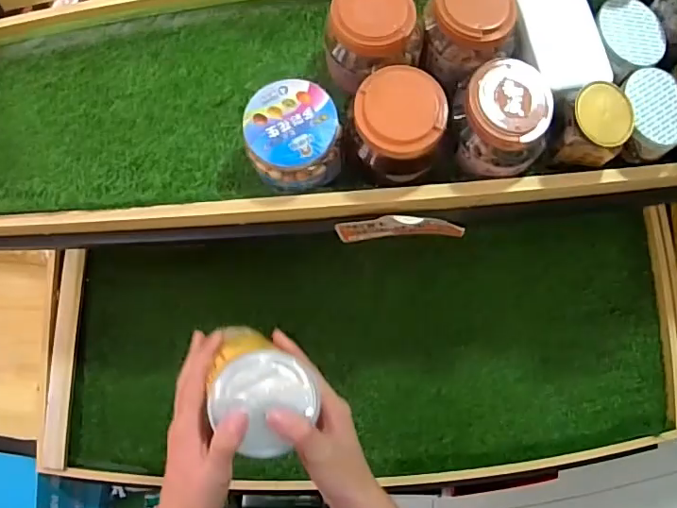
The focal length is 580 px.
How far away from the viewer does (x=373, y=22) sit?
0.60 metres

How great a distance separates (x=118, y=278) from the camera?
1.04 meters

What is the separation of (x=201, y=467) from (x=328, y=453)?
0.330 ft

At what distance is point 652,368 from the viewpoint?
1.01m

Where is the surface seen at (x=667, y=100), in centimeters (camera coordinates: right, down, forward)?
(40.6, -16.4, 60.2)

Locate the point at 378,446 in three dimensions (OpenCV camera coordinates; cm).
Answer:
(7.7, 33.0, 96.2)

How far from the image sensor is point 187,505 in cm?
42.9

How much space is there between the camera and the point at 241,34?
0.74m

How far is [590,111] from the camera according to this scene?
1.870 ft

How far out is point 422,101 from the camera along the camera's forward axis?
1.900 ft

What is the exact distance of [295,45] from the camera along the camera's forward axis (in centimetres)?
73.0

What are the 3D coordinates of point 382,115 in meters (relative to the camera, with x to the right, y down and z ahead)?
(0.046, -0.138, 0.577)

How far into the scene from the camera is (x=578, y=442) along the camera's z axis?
96.5 cm
